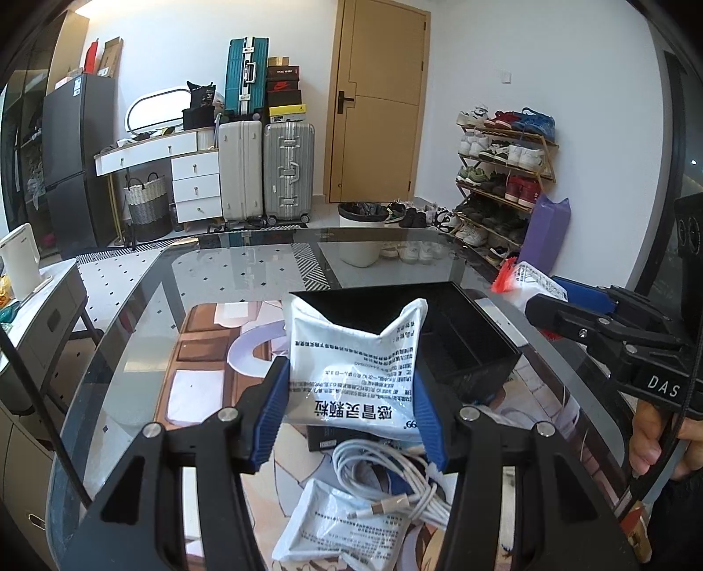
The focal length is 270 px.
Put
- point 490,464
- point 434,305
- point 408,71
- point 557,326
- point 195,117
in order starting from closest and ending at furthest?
point 490,464, point 557,326, point 434,305, point 195,117, point 408,71

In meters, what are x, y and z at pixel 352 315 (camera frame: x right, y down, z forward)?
(0.002, 0.023, 0.262)

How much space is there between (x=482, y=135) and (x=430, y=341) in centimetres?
165.3

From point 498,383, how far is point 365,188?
2.431 metres

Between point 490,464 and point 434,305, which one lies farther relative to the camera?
point 434,305

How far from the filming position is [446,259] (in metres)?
0.535

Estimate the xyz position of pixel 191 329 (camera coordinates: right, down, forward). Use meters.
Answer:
(-0.188, 0.044, 0.280)

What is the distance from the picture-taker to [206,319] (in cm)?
29.9

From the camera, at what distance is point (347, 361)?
11.6cm

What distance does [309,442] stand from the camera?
0.172 meters

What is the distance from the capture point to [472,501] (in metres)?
0.042

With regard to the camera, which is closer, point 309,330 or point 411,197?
point 309,330

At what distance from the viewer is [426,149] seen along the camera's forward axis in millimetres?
2224

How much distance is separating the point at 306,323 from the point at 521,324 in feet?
1.167

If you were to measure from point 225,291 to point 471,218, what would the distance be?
1.628 meters

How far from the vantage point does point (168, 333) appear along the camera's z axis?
273mm

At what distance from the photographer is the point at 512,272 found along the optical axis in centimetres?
14.3

